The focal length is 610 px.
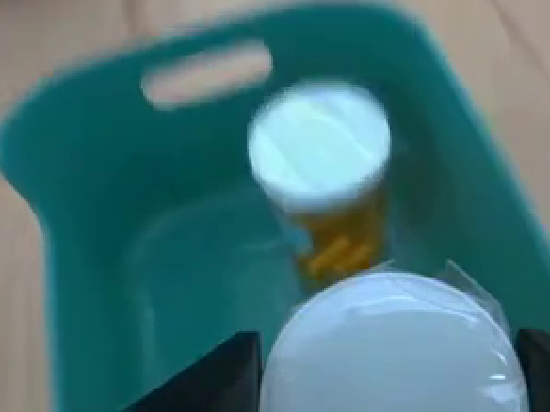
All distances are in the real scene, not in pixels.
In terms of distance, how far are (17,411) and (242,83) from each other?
0.492 feet

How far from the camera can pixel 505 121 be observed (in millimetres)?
265

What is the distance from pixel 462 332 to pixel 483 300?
0.315 ft

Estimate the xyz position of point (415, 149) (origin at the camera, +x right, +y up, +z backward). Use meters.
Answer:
(0.049, 0.020, -0.211)

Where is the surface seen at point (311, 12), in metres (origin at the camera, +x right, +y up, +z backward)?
(0.013, 0.064, -0.207)

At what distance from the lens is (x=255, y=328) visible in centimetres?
23.3

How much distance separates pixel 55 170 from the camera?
21.7 centimetres

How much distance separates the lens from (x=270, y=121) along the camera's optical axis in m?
0.20

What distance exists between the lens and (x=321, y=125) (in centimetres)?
19.3

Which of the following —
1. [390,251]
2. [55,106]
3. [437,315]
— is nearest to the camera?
[437,315]

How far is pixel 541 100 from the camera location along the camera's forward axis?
0.877ft

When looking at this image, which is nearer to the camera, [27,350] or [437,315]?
[437,315]

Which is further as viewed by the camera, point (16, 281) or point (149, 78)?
point (16, 281)

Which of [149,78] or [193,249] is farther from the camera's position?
[193,249]

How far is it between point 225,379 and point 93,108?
155 millimetres

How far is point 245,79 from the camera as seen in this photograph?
0.23 metres

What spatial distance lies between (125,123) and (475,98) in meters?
0.15

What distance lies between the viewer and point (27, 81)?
13.11 inches

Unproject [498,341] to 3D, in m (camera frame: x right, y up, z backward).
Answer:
(0.036, -0.022, -0.094)

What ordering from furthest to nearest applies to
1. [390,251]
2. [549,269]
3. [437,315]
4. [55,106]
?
[390,251] → [55,106] → [549,269] → [437,315]

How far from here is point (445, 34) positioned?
0.982ft

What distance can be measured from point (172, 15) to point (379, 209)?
195mm
